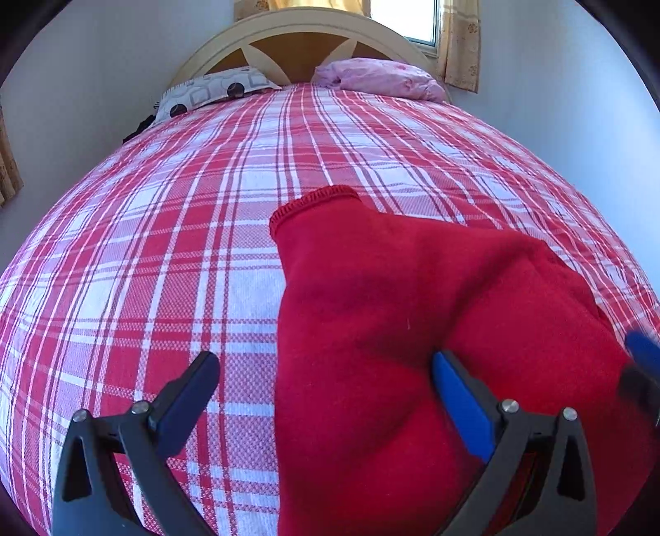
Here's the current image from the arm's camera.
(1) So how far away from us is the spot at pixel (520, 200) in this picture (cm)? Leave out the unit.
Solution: 23.9
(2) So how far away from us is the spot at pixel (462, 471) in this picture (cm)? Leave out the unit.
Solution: 7.3
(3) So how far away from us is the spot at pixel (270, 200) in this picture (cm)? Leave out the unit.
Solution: 20.7
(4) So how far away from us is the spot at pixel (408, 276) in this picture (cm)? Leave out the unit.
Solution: 11.8
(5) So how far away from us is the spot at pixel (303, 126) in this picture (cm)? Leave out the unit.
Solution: 37.2
